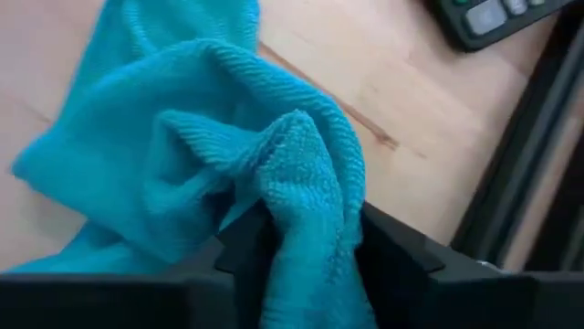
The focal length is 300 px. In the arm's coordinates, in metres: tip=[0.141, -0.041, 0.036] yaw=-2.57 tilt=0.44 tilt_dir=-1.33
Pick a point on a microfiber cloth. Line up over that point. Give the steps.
Microfiber cloth: pixel (182, 164)
Going straight down, the gripper lands at: (321, 215)
Gap right in the picture ~ -0.052 m
Gap up in the picture ~ 0.018 m
Picture right, in the arm's axes = (cos(yaw), sin(yaw)) = (cos(-2.57), sin(-2.57)) = (-0.841, -0.541)
Picture up, in the arm's axes = (-sin(yaw), cos(yaw)) = (0.541, -0.841)
Move = gap right * picture right + gap up * picture up = -0.052 * (-0.841, -0.541) + 0.018 * (0.541, -0.841) = (0.053, 0.013) m
New position = tip + move = (0.141, -0.041) + (0.053, 0.013) = (0.194, -0.028) m
Distance to move = sqrt(0.053**2 + 0.013**2) = 0.055 m
Lined up before the move (within 0.02 m)? 0.055 >= 0.02, so no
